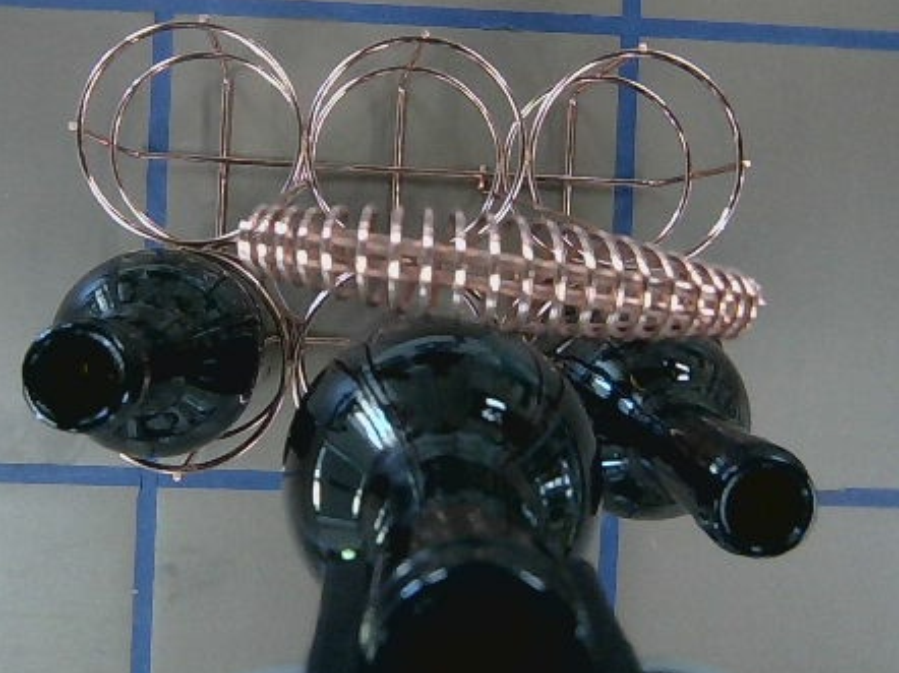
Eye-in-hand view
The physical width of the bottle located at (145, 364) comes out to 73 mm.
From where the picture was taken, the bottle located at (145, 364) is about 231 mm away.
